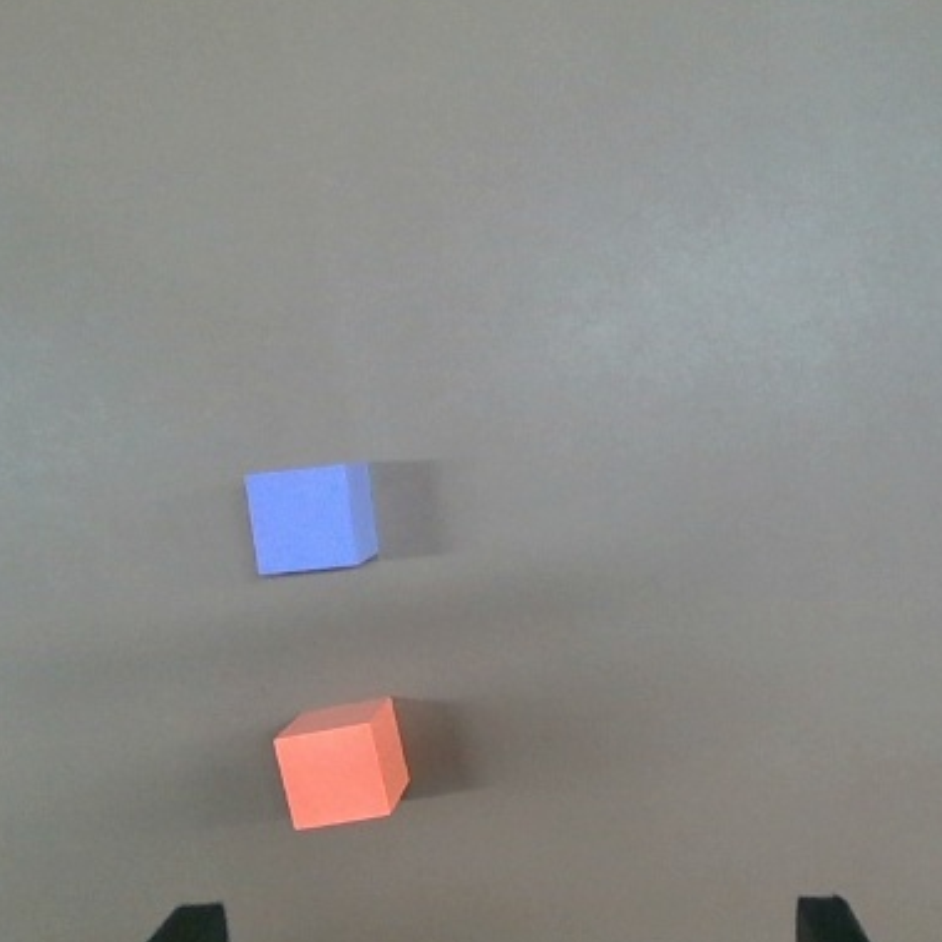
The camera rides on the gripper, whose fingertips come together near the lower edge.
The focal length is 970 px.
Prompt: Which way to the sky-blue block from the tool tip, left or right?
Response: Looks like left.

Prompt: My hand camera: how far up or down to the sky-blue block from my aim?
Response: Moving 3.7 centimetres up aligns it.

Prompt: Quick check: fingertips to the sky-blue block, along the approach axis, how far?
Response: Estimated 41.5 centimetres.

